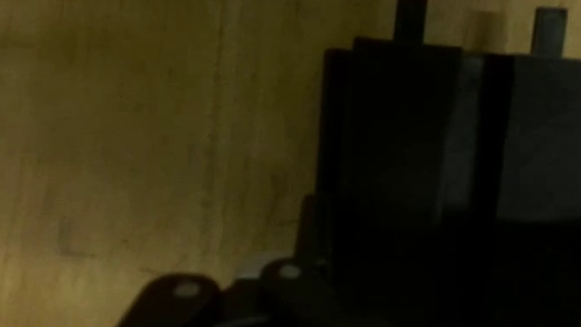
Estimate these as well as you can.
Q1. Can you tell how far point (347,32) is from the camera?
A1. Approximately 18.5 centimeters

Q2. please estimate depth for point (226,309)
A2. Approximately 11.8 centimeters

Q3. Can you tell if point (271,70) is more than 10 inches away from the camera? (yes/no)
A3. No

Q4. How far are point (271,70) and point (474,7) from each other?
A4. Approximately 6.3 centimeters

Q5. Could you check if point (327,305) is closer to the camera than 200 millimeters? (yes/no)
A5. Yes

